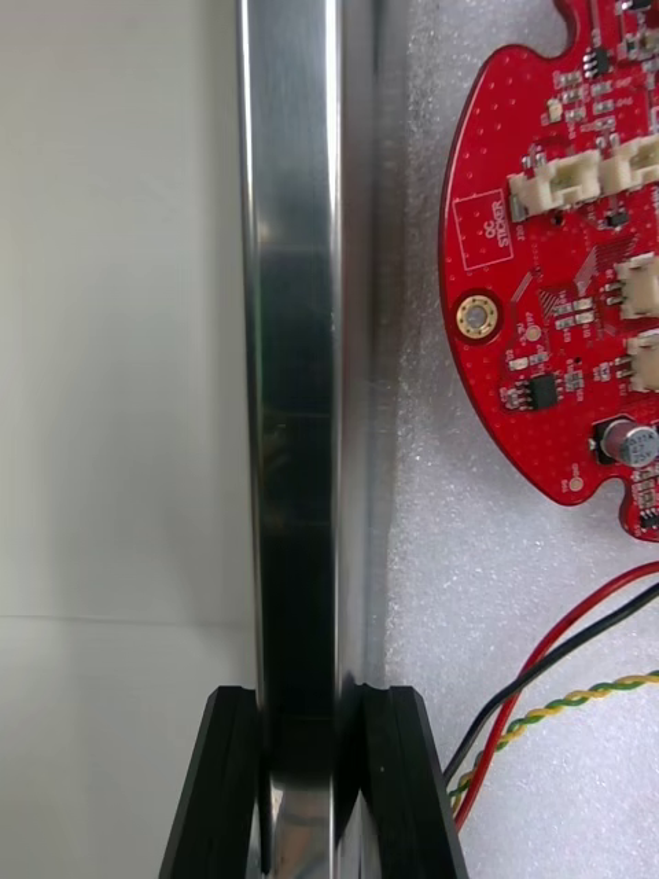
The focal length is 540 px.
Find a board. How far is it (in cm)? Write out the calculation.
Position in the image: (551, 302)
Opposite edges: (548, 56), (548, 496)
Apparent size = 496 - 56 = 440 px
True size ≈ 5.9 cm
Distance from the camera = focal length * true size / apparent size = 540 * 5.9 / 440 = 7.2 cm
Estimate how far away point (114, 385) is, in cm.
9.7
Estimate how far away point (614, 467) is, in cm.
8.2
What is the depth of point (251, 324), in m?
0.070
